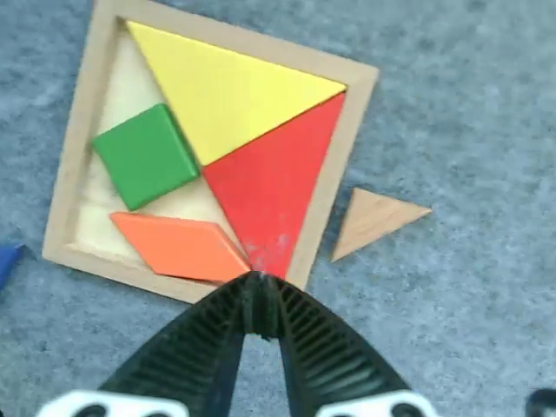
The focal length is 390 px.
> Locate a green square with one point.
column 145, row 155
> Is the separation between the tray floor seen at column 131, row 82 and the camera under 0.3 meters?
yes
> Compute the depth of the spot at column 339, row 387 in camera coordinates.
0.081 meters
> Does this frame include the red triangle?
yes
